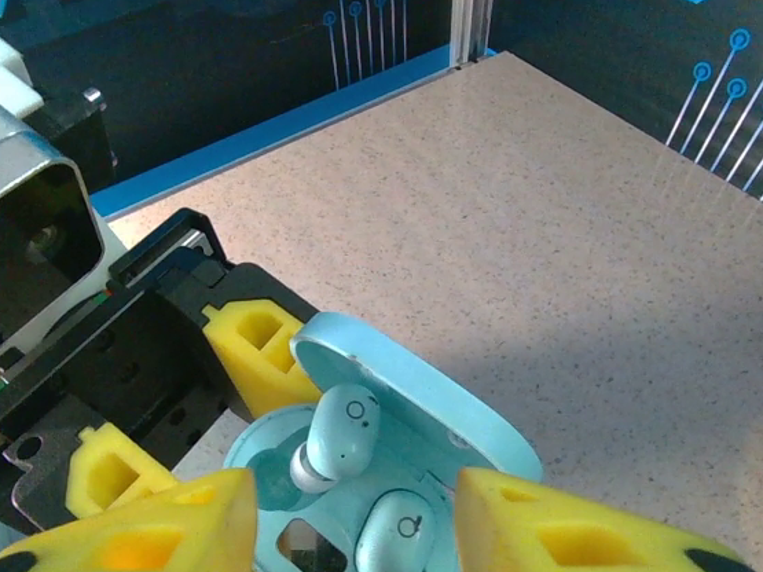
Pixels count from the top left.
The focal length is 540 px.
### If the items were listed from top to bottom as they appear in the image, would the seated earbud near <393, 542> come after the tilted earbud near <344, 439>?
yes

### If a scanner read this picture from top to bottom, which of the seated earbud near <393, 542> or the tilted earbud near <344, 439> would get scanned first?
the tilted earbud

